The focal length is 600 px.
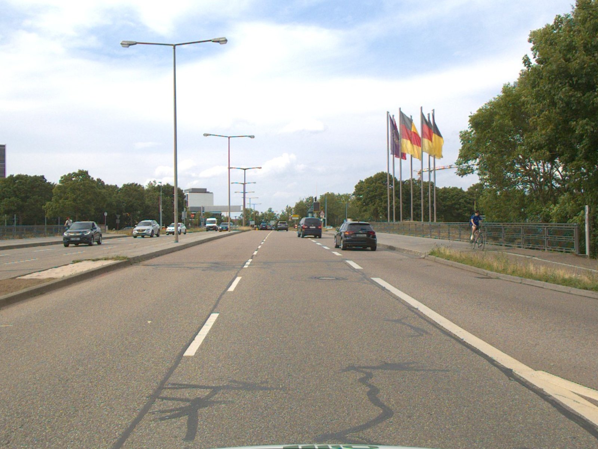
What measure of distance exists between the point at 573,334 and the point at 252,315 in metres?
4.72

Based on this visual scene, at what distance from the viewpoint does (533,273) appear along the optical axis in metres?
16.1

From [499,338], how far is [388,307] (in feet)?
9.34

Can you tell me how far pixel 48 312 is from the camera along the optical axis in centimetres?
951

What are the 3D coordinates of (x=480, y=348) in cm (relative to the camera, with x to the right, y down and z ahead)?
(221, 143, 733)

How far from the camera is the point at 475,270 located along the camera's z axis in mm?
18845

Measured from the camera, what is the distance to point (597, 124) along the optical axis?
59.6 ft

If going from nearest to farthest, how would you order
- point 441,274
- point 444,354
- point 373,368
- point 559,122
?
1. point 373,368
2. point 444,354
3. point 441,274
4. point 559,122

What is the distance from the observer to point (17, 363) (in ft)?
21.0

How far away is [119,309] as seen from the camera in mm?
9942

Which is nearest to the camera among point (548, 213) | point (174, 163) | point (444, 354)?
point (444, 354)

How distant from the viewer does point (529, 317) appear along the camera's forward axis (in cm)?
979

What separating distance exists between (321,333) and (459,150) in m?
22.2

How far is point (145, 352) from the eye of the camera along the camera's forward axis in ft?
22.6

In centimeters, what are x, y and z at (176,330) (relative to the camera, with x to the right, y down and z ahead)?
(-167, 138, 823)

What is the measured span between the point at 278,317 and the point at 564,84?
43.2 feet

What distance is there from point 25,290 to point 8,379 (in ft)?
19.4

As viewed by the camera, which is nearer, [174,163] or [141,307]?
[141,307]

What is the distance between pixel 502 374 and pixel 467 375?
0.36 m

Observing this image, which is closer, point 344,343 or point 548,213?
point 344,343

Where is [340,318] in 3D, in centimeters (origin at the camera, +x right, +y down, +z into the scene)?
(65, 139, 940)

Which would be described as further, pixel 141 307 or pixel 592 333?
pixel 141 307

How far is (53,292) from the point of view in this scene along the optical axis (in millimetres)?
12009
